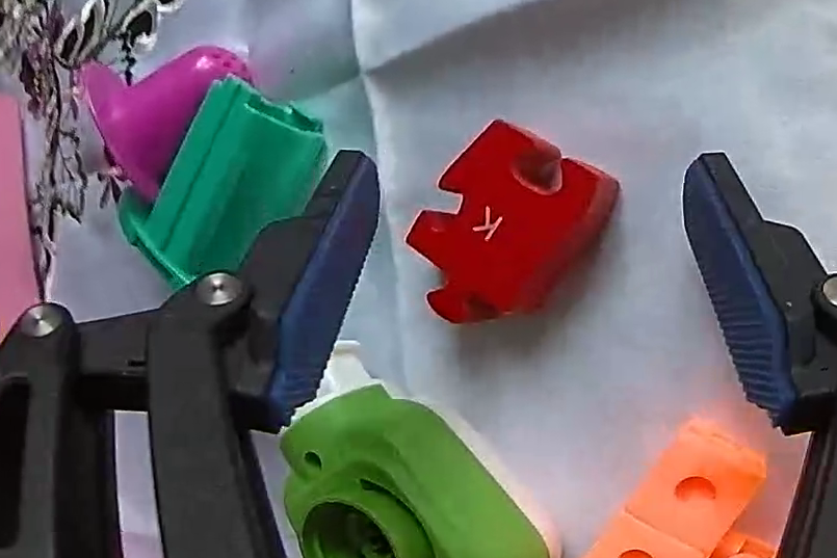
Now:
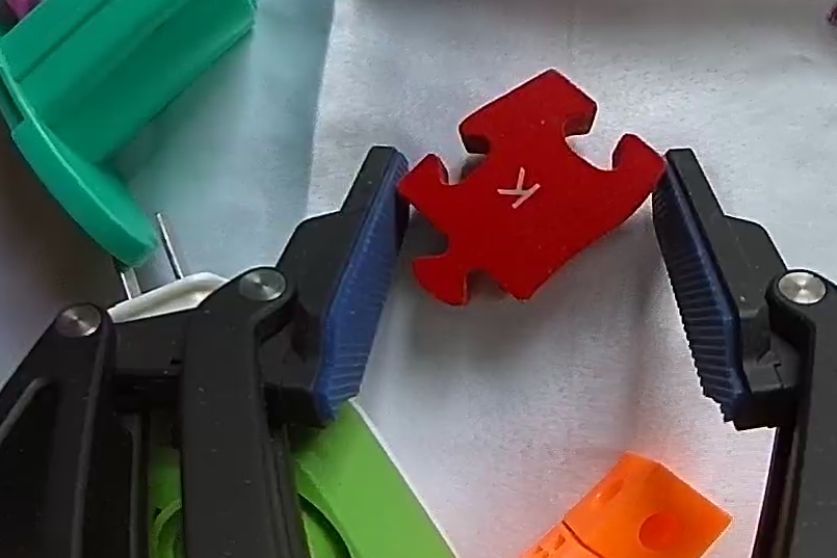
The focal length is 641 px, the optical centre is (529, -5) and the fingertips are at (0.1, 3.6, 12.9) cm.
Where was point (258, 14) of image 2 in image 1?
[325, 129]
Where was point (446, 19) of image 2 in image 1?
[455, 81]
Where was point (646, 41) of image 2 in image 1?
[624, 34]
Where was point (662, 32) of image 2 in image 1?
[637, 21]
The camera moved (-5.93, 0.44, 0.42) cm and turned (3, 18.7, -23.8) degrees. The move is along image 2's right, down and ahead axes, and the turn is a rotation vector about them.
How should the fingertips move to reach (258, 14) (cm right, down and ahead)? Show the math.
In image 1: (325, 129)
Lens distortion: large, but it mostly cancels out here
With the camera's turn undone = (325, 129) rotated by (-3, -18.7, 23.8) degrees = (3, 31)
Shift in x = 3 - 258 = -255 px
Pixels from centre = 3 - 529 = -526 px
Depth = (focal length * move right - pixels from centre * move ahead) / shift = (641 * (-5.93) - (-526) * 0.42) / (-255) = (-3801.13 - (-220.92)) / (-255) = -3580.21 / (-255) = 14.0 cm
Right of the camera ~ -6.3 cm
Down from the camera ~ 0.4 cm
From the fingertips = (right, down, depth) - fingertips = (-6.3, 0.4, 14.0) - (0.1, 3.6, 12.9) = (-6.4, -3.2, 1.1) cm
Between the fingers? no
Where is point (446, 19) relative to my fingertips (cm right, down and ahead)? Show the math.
In image 1: (455, 81)
Lens distortion: small
With the camera's turn undone = (455, 81) rotated by (-3, -18.7, 23.8) degrees = (190, 38)
Shift in x = 190 - 446 = -256 px
Pixels from centre = 190 - 529 = -339 px
Depth = (focal length * move right - pixels from centre * move ahead) / shift = (641 * (-5.93) - (-339) * 0.42) / (-256) = (-3801.13 - (-142.38)) / (-256) = -3658.75 / (-256) = 14.3 cm
Right of the camera = (x - centre x) * depth / focal length = (446 - 529) * 14.3 / 641 = -1.9 cm
Down from the camera = (y - centre y) * depth / focal length = (19 - (-5)) * 14.3 / 641 = 0.5 cm
From the fingertips = (right, down, depth) - fingertips = (-1.9, 0.5, 14.3) - (0.1, 3.6, 12.9) = (-2.0, -3.1, 1.4) cm
Between the fingers? no
